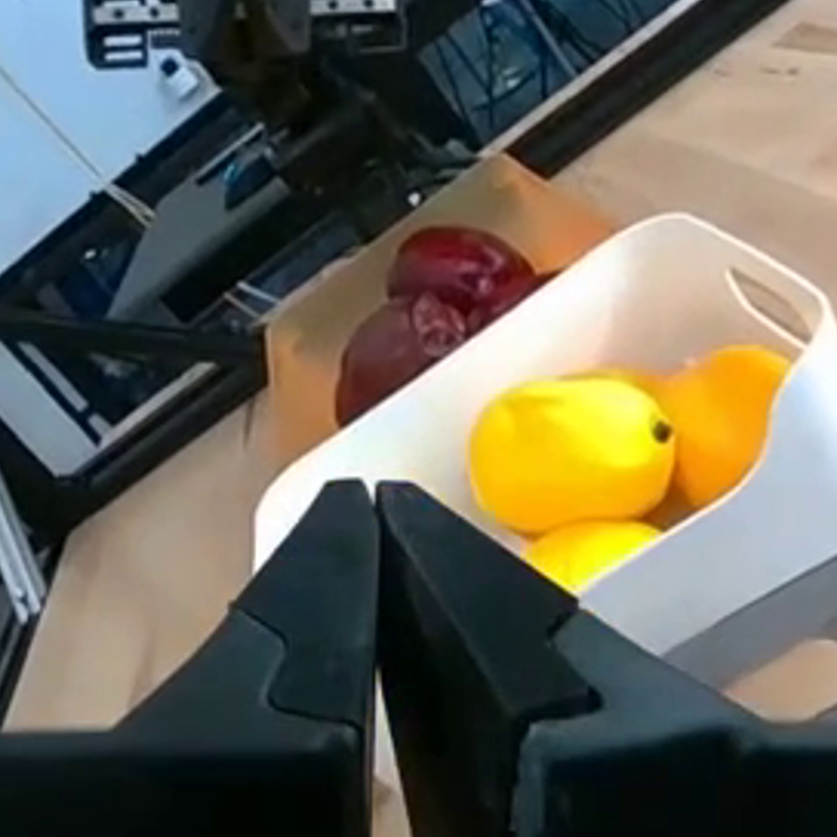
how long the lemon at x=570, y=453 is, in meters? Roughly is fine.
0.06 m.

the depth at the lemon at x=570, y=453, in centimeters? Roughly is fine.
30 cm.

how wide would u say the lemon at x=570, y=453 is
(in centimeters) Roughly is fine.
4 cm.

